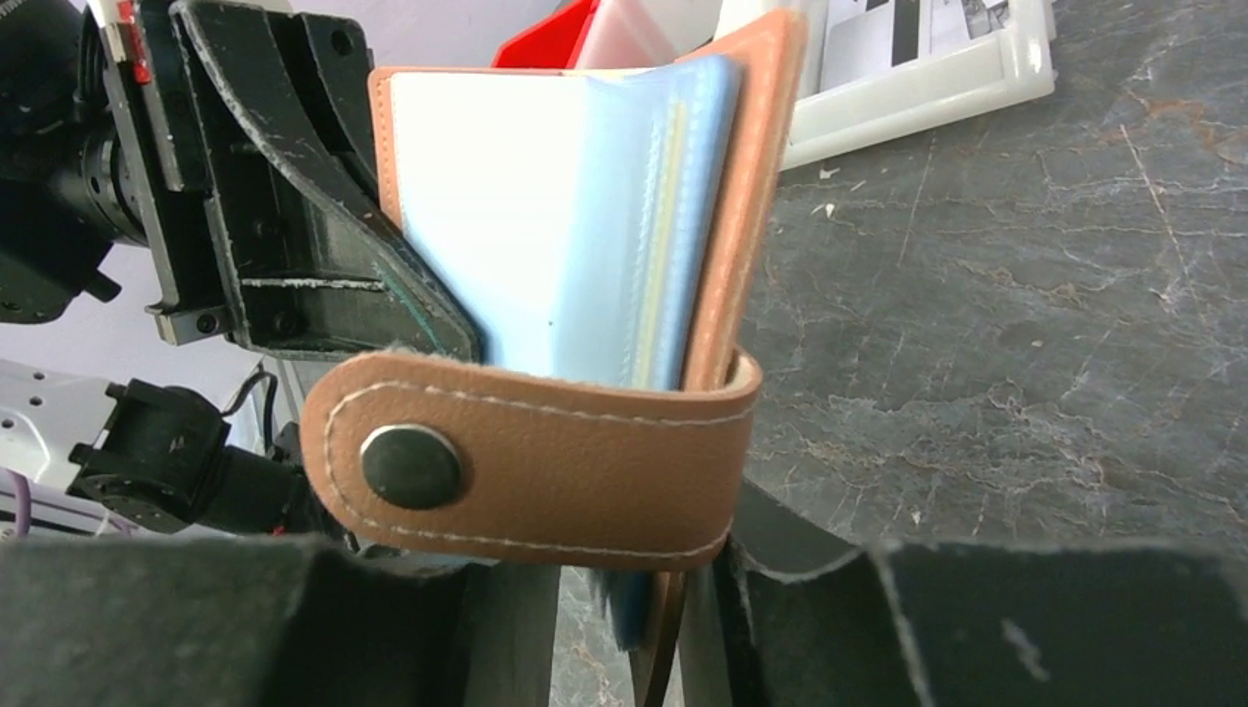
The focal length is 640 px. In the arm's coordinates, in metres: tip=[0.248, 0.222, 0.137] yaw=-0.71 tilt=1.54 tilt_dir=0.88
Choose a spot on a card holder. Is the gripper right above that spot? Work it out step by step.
Card holder: pixel (604, 467)
Where the gripper would land: (825, 572)
Error right in the image ≈ 0.041 m, ignoring height (the point only appears left of the landing spot because of the viewpoint)
Error up in the image ≈ -0.046 m, ignoring height (the point only appears above the landing spot because of the viewpoint)
Image right, in the arm's axes = (cos(yaw), sin(yaw)) = (cos(-0.71), sin(-0.71)) = (0.758, -0.652)
Image up, in the arm's axes = (-sin(yaw), cos(yaw)) = (0.652, 0.758)
Move = error right × image right + error up × image up = 0.041 × (0.758, -0.652) + (-0.046) × (0.652, 0.758) = (0.001, -0.062) m
Goal = tip + move = (0.248, 0.222) + (0.001, -0.062) = (0.249, 0.160) m
Distance to move = √(0.001² + (-0.062)²) = 0.062 m
Lined up (within 0.02 m)? 0.062 ≥ 0.02, so no
